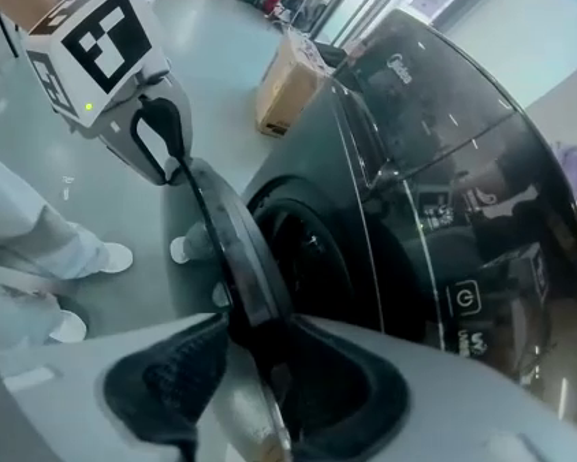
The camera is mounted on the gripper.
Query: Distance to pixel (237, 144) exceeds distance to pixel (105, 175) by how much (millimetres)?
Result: About 415 mm.
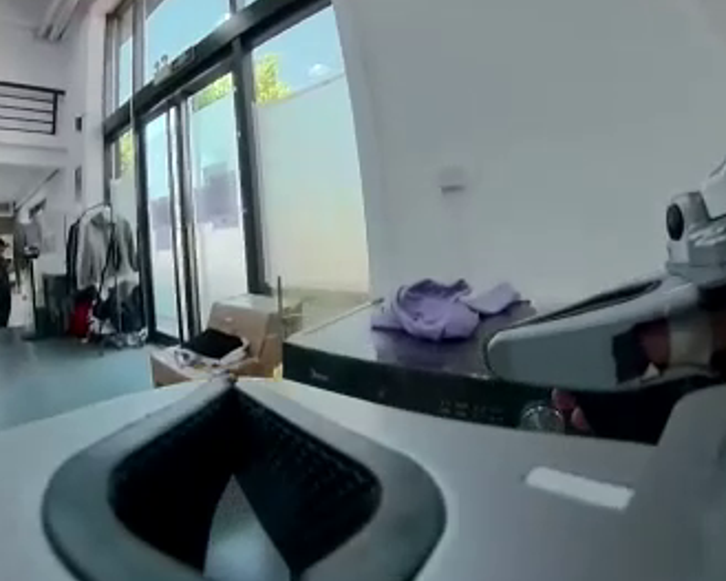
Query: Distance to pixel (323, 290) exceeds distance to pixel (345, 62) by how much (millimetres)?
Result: About 631 mm.
